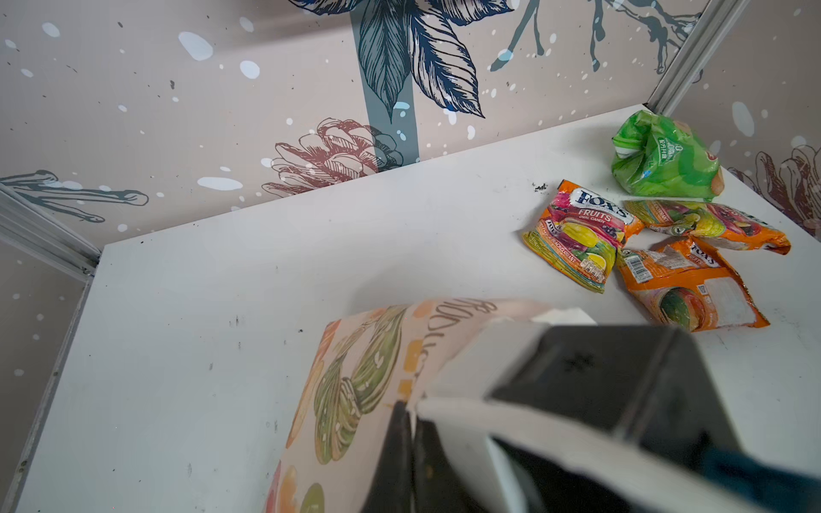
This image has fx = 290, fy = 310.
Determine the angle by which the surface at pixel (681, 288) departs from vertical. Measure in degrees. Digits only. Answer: 75
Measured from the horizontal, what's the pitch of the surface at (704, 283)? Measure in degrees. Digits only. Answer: 13
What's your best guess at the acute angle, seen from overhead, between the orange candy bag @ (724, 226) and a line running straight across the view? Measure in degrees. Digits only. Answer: 31
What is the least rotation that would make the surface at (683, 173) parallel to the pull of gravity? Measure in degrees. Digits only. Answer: 16
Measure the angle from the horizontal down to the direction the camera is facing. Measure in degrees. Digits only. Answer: 57
